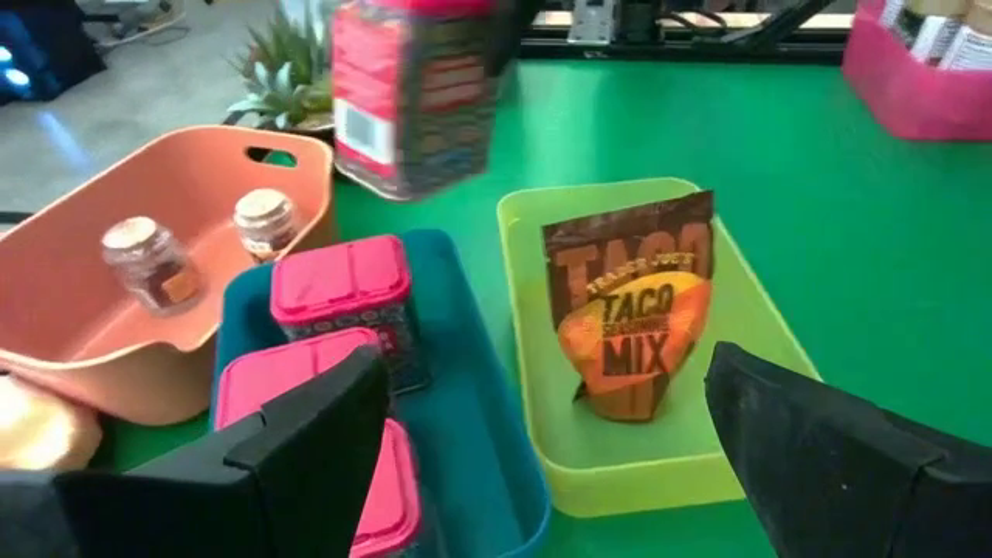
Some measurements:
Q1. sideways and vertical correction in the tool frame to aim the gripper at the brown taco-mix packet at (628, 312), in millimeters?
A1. Right by 47 millimeters; down by 34 millimeters

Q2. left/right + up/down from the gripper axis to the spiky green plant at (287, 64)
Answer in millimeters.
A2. Left by 180 millimeters; up by 84 millimeters

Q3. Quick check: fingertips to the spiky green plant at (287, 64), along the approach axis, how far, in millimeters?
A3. About 333 millimeters

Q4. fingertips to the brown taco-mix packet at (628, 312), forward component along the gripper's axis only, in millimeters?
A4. About 113 millimeters

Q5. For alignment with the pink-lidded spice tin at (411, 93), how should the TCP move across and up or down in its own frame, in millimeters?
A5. Left by 44 millimeters; up by 58 millimeters

